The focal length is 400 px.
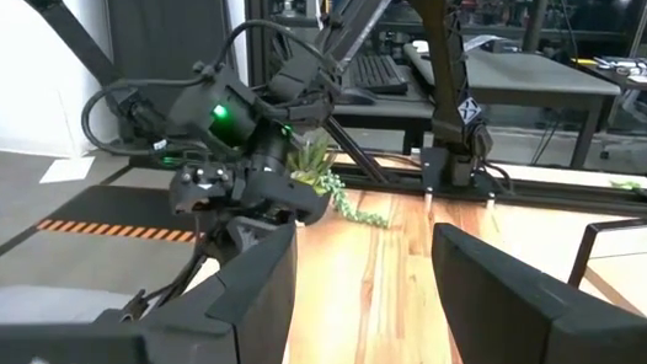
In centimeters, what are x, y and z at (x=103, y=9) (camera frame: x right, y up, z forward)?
(-151.8, 119.6, 274.8)

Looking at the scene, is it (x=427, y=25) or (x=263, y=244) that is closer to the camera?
(x=263, y=244)

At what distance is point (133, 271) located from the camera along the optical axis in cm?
186.7

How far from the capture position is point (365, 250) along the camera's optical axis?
1.894ft

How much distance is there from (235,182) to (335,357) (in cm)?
20.7

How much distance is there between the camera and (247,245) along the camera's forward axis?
38.0 centimetres

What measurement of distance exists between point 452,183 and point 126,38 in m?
2.855

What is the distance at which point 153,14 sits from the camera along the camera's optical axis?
9.027 ft

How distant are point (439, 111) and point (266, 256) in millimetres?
624

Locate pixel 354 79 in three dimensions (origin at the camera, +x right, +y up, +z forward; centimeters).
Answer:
(9.3, 30.3, 117.1)

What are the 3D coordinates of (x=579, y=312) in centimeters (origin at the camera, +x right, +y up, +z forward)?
(3.9, -2.0, 6.0)

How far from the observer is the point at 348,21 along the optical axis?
17.72 inches

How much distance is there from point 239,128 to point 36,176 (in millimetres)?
3070

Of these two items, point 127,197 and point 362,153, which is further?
point 127,197

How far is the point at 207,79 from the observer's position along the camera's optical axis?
0.381 meters

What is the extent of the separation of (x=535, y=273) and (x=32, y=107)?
3739 millimetres

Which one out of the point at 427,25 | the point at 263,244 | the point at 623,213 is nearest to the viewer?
the point at 263,244

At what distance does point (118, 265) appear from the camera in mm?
1904

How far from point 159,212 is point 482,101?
6.450 ft

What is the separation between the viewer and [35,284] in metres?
1.783

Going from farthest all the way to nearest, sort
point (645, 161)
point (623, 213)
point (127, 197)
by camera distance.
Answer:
point (645, 161), point (127, 197), point (623, 213)

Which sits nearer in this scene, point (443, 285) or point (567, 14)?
point (443, 285)

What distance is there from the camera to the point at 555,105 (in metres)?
0.954
